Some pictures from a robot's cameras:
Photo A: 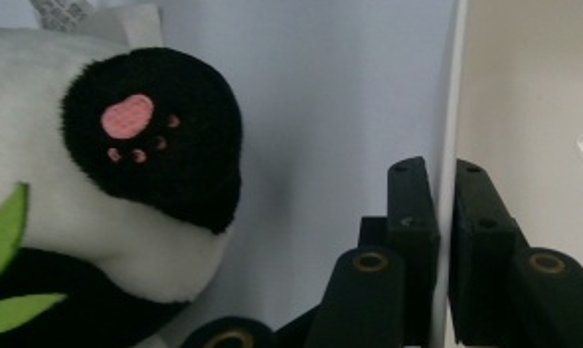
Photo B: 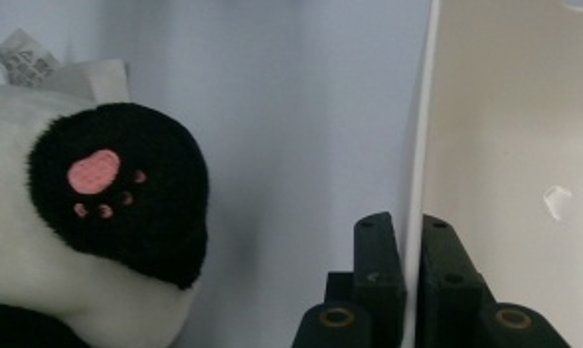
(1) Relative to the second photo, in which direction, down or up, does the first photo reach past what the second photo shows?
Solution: Down
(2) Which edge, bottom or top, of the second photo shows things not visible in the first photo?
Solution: Top
